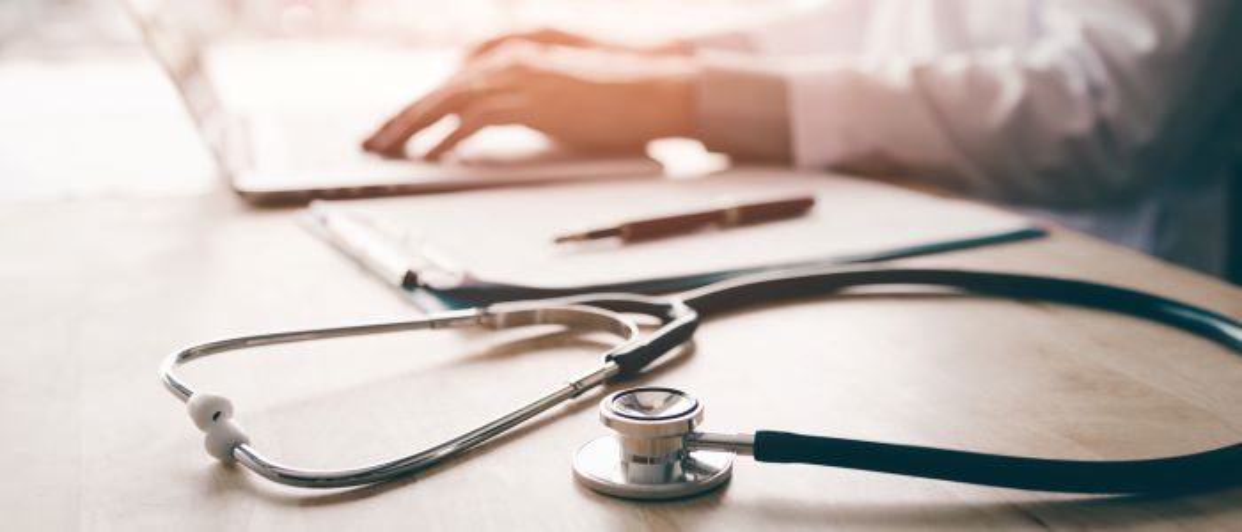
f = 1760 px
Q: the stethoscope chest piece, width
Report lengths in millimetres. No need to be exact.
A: 45 mm.
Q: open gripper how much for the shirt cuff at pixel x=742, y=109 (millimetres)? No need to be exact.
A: 76 mm.
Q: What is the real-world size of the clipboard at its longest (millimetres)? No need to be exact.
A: 325 mm.
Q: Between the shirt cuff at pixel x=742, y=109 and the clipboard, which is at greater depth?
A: The shirt cuff.
